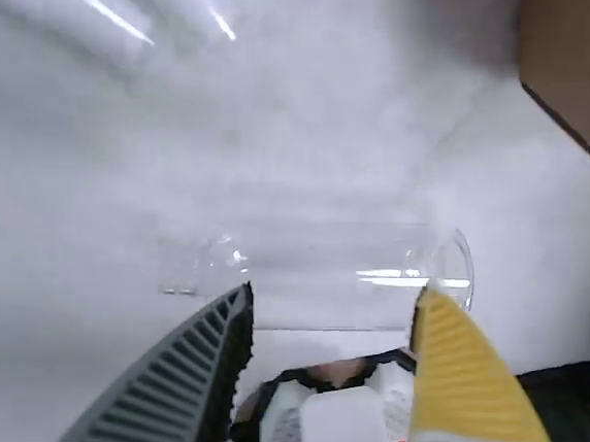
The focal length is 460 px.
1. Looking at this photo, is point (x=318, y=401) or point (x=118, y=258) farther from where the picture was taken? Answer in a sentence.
I'd go with point (x=318, y=401).
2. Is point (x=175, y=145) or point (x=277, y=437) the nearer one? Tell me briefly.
Looks like point (x=175, y=145).
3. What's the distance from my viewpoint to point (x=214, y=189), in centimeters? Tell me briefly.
Approximately 16.9cm.
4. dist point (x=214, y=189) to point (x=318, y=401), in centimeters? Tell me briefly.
Just about 12.8cm.
